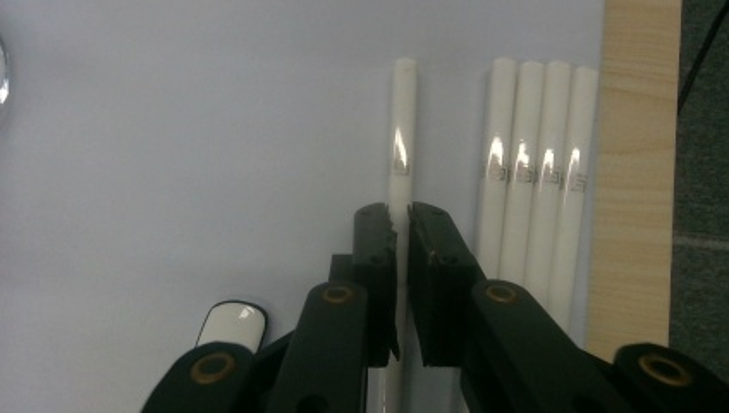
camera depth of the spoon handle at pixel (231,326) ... 10.8 cm.
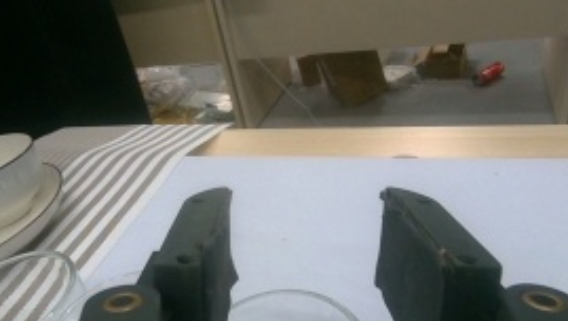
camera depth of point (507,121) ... 172.9 cm.
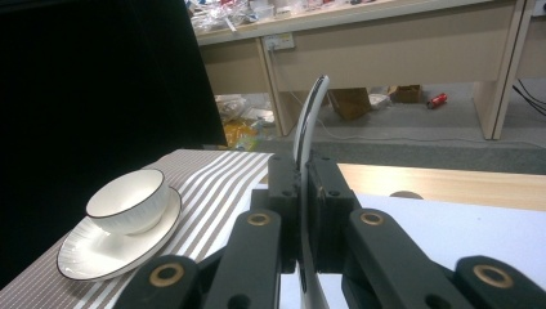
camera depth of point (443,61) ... 136.7 cm.
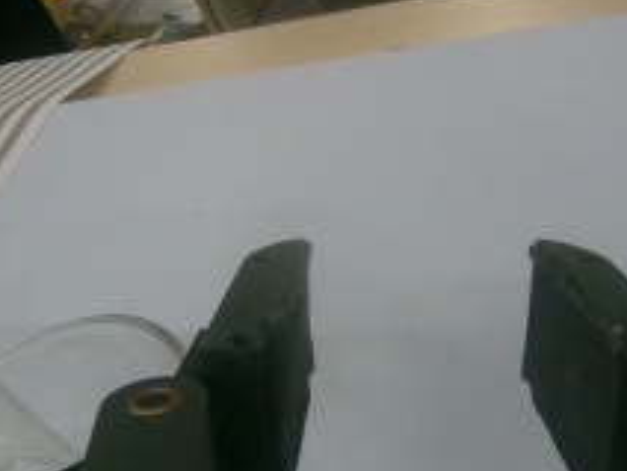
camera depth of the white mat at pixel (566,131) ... 27.5 cm.
